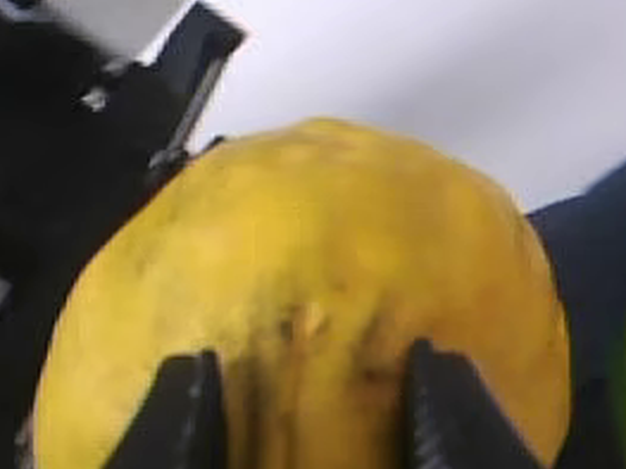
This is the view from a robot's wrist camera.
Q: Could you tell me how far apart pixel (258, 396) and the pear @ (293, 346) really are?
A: distance from pixel (258, 396) to the pear @ (293, 346) is roughly 0.6 centimetres
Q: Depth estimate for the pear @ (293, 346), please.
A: The camera is separated from the pear @ (293, 346) by 11.2 centimetres.
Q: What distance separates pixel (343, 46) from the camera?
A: In this image, the depth of pixel (343, 46) is roughly 59.8 centimetres.
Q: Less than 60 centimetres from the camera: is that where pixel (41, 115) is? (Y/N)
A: Y
